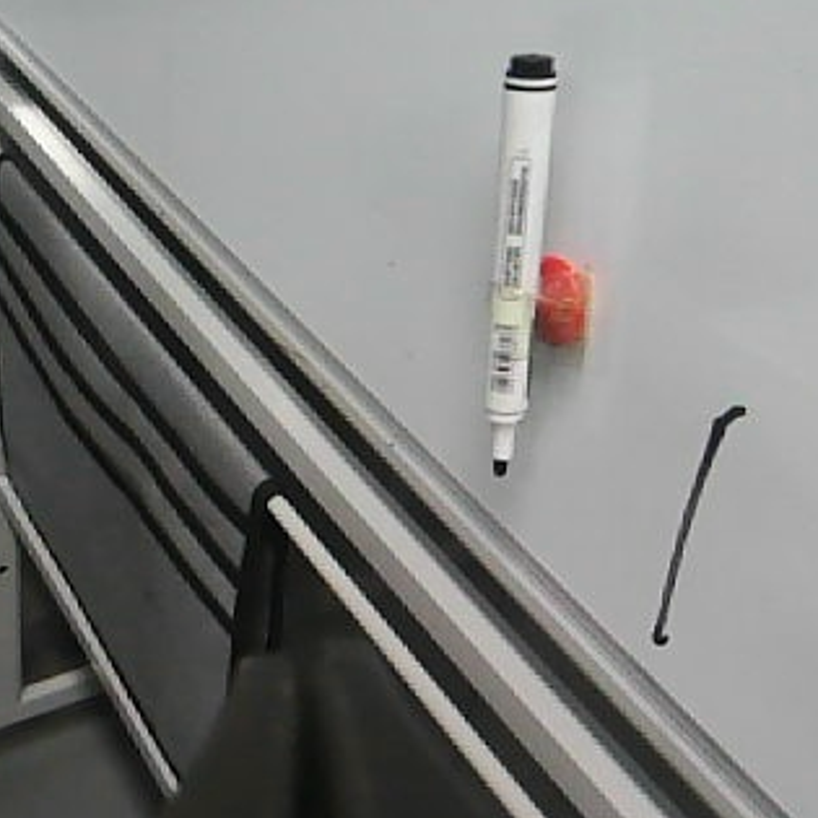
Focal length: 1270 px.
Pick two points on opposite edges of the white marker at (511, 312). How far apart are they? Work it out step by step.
Actual span ~ 14.7 cm
Edges: (499, 474), (532, 54)
Span in the image = sqrt((532 - 499)**2 + (474 - 54)**2) = 421 px
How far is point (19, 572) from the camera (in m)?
1.21
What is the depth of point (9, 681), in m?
1.28
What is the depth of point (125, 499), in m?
0.81
